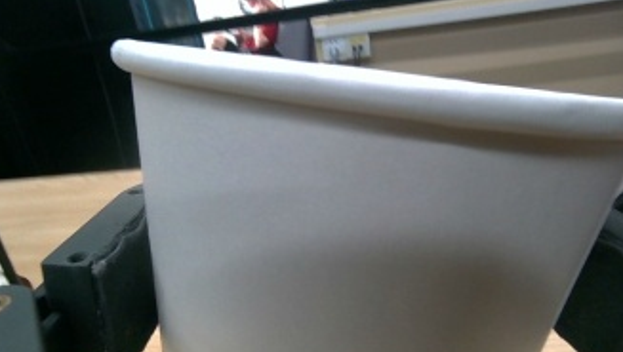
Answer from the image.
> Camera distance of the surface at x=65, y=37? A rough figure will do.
roughly 1.3 m
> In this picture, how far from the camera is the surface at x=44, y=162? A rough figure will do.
roughly 1.4 m
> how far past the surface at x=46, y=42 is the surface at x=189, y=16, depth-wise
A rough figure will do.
roughly 0.5 m
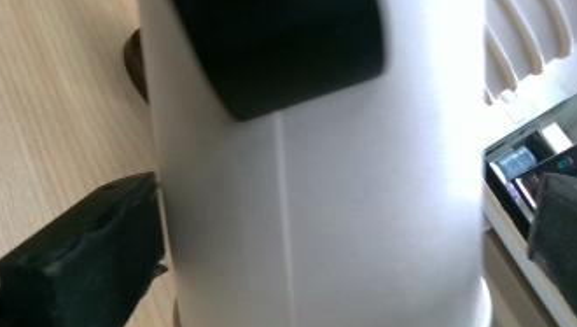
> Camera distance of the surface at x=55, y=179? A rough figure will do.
roughly 0.2 m
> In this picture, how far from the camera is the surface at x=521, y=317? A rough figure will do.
roughly 1.4 m
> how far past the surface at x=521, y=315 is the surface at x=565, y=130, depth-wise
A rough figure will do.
roughly 2.6 m
